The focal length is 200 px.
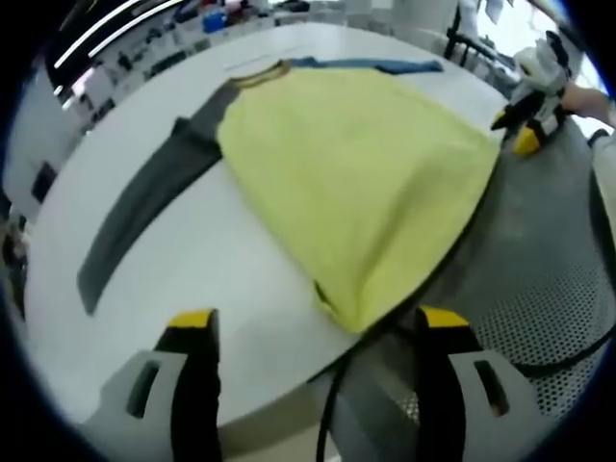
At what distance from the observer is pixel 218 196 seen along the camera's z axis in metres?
0.184

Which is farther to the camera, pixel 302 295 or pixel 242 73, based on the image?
pixel 242 73

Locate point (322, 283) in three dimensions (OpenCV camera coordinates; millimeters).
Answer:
(5, 39, 134)

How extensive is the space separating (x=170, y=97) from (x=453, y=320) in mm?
615

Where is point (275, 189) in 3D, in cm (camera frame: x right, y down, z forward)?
(-3.6, -3.2, 17.8)

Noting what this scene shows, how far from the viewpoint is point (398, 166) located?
190 mm

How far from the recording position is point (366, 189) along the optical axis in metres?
0.176

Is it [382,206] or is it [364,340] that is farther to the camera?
[382,206]

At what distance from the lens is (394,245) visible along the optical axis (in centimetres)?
15.6

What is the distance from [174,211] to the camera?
17.9cm

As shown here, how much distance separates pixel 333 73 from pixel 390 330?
39.4 cm

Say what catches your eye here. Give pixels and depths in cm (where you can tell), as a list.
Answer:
- black cable (324, 423)
- white table (193, 260): 15.5 cm

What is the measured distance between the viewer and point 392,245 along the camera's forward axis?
15.6 centimetres

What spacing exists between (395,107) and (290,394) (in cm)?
34.3

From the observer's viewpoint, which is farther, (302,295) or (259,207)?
(259,207)

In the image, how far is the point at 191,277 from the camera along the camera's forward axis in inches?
5.82

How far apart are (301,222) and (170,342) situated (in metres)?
0.124

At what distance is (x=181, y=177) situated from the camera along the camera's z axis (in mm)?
199
